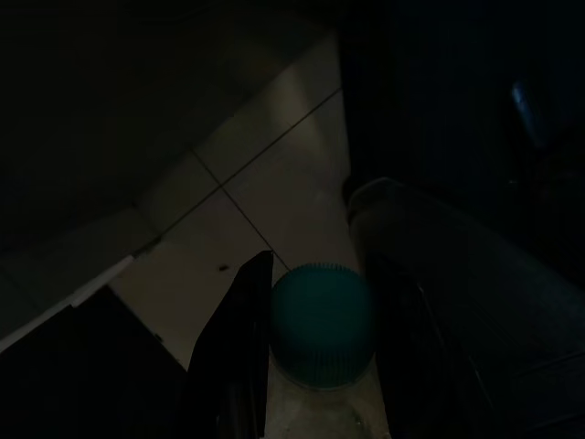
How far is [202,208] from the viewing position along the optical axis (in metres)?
0.625

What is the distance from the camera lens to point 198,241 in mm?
640

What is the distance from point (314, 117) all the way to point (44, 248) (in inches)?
16.18

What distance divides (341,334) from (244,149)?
0.537 metres

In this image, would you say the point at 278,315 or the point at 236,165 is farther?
the point at 236,165

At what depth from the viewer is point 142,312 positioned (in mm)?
680

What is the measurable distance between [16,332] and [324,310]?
0.401 meters

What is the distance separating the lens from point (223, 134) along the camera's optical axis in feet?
1.939

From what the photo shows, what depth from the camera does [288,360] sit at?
3.50 inches

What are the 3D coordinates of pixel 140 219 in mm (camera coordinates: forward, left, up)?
(622, 259, 1)

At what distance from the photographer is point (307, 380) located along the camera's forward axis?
8.9cm

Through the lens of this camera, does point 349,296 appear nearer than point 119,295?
Yes

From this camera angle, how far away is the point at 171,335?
0.689 metres

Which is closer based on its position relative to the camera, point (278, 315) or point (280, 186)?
point (278, 315)

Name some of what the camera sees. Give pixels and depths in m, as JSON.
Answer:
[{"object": "teal cap", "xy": [320, 320], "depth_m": 0.087}]

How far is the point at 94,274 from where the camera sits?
0.473 meters

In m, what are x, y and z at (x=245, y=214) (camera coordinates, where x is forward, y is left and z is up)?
(0.622, 0.079, 0.009)
